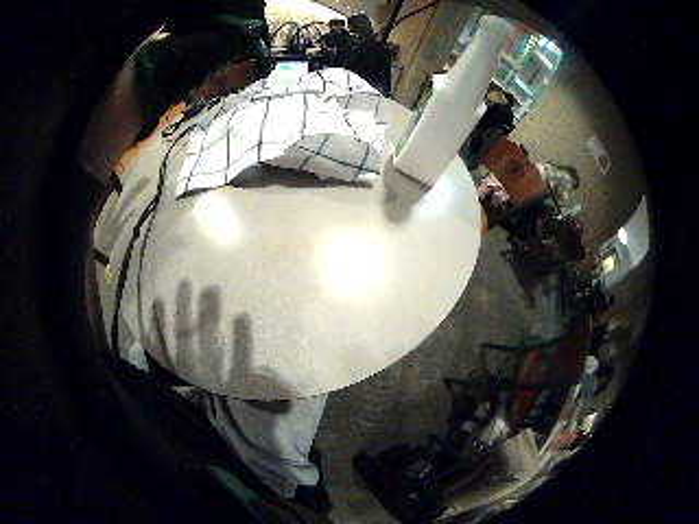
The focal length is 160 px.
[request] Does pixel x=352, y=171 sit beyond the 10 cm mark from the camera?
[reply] Yes.
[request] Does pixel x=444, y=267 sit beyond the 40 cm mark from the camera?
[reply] No.
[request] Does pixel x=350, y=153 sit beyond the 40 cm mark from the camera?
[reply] No.
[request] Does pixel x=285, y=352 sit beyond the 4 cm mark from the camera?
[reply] Yes.
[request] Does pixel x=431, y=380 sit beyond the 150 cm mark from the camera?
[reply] No.
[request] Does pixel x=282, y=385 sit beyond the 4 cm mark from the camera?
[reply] Yes.
